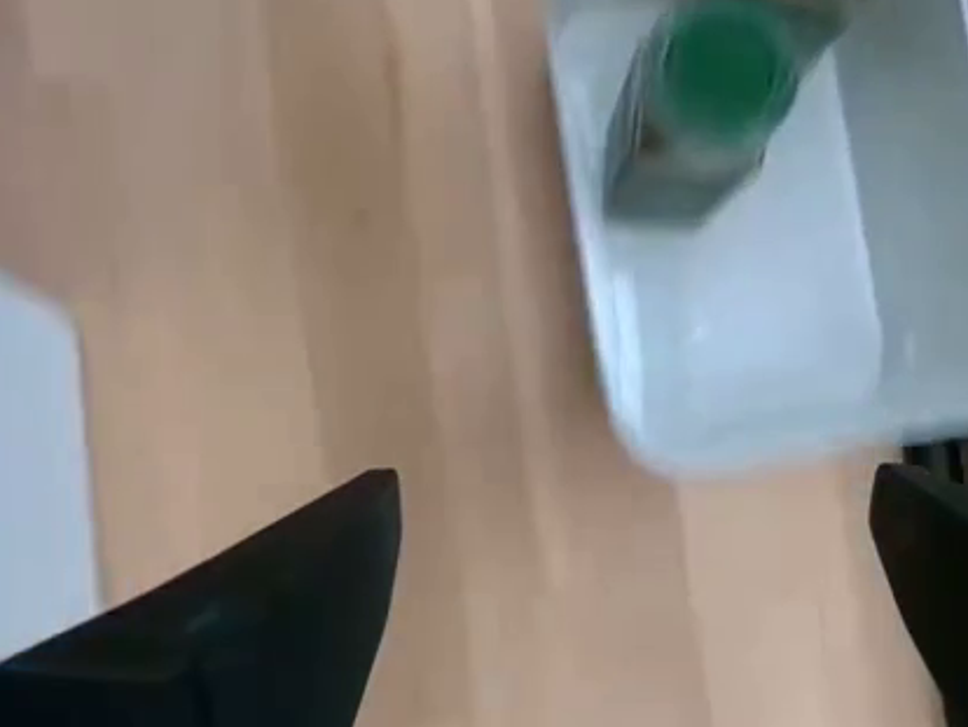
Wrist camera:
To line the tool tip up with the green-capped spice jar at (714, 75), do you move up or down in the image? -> Up
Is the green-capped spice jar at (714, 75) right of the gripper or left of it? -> Right
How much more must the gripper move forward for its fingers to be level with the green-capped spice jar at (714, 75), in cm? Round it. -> 13 centimetres
